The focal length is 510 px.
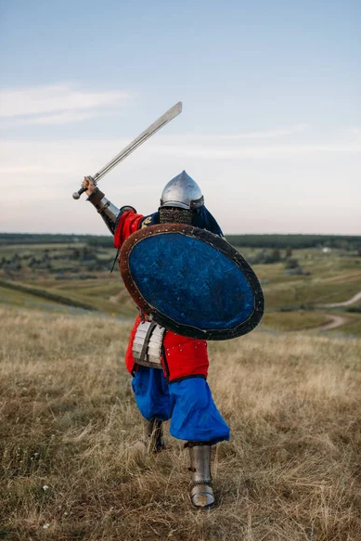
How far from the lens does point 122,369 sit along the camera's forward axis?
6894 mm

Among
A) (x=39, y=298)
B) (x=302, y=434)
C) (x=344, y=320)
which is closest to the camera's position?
(x=302, y=434)

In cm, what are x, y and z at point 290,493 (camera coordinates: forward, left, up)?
(362, -78, -158)

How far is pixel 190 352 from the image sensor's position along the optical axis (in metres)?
3.63

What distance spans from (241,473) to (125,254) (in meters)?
1.88

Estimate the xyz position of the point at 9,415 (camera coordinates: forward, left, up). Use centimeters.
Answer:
(469, 157, -134)

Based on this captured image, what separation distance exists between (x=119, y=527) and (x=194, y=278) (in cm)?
161

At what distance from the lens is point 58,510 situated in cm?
323

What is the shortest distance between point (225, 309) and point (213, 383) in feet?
9.34

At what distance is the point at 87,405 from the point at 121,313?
119ft

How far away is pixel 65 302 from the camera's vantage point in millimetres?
41852

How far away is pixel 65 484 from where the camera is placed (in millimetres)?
3521

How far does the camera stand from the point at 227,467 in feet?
13.2

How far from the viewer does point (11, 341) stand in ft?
26.4

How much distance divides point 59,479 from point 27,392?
1910mm

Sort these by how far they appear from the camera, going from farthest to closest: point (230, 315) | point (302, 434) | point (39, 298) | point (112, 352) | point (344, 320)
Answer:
1. point (344, 320)
2. point (39, 298)
3. point (112, 352)
4. point (302, 434)
5. point (230, 315)

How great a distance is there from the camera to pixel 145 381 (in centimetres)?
414

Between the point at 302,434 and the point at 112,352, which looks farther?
the point at 112,352

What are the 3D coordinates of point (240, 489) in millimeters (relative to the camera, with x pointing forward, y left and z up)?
(3665, -434, -1577)

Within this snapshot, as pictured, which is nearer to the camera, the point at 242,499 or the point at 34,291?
the point at 242,499

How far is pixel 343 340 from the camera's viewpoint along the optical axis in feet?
44.6

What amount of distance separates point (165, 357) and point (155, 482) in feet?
2.83

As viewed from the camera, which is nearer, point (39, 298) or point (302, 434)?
point (302, 434)
